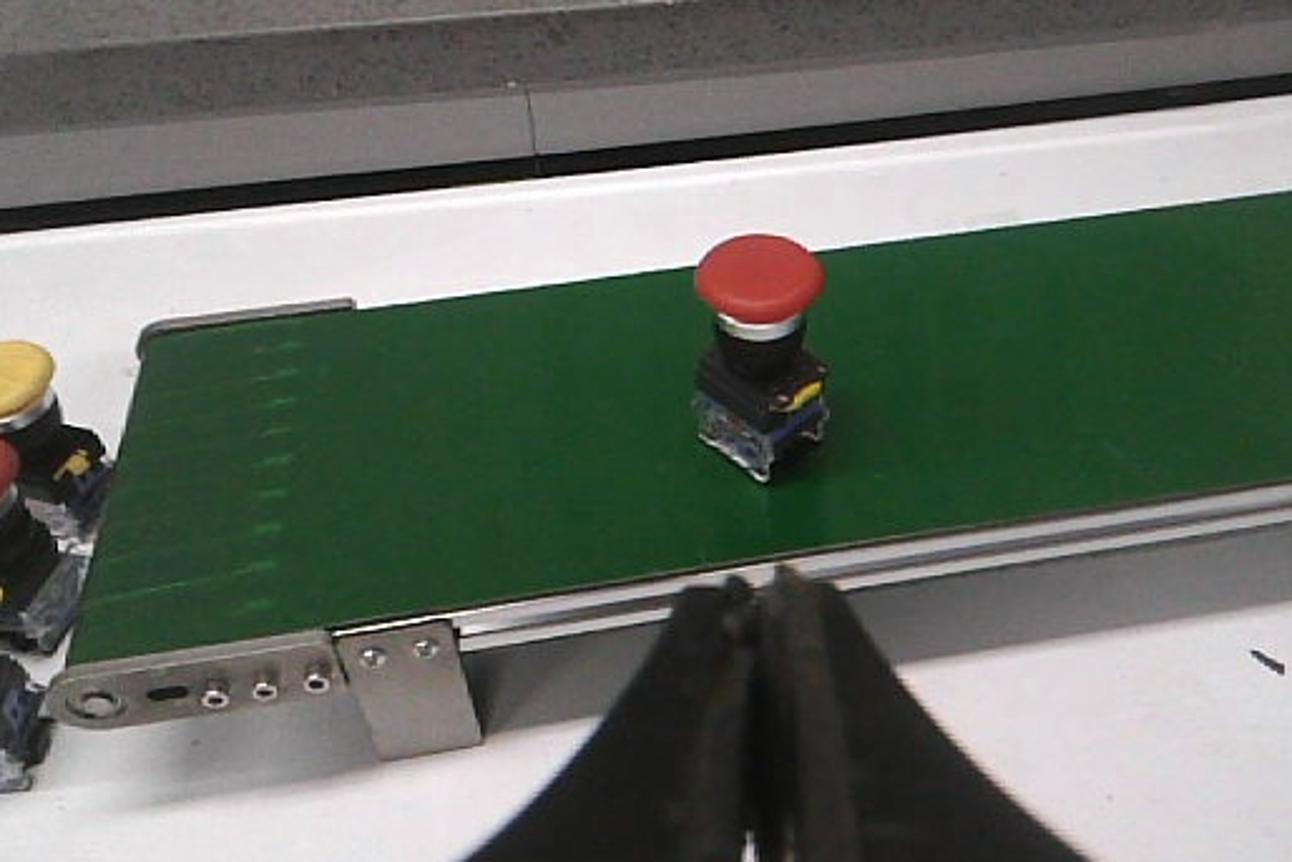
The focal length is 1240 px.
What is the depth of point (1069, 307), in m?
0.476
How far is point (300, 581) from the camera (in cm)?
38.1
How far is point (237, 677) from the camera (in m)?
0.366
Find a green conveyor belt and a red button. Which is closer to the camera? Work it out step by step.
Green conveyor belt: at (338, 468), depth ~ 41.7 cm
Red button: at (757, 280), depth ~ 37.8 cm
Comparison: 37.8 < 41.7
Closer to the camera: red button
